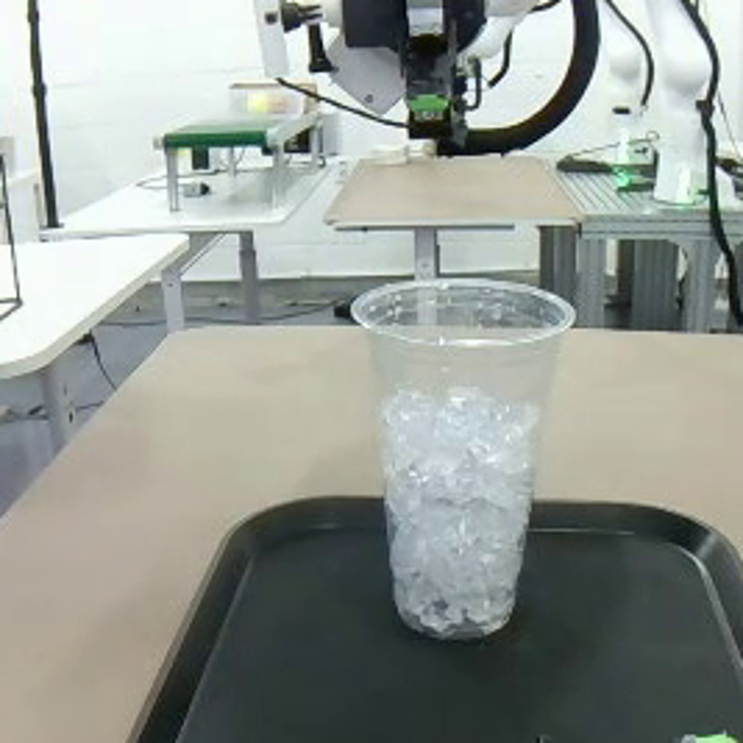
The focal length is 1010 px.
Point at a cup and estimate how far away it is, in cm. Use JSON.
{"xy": [463, 349], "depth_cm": 37.4}
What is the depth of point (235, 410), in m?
0.72
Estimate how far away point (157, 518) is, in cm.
57.4
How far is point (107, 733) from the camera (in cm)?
40.4
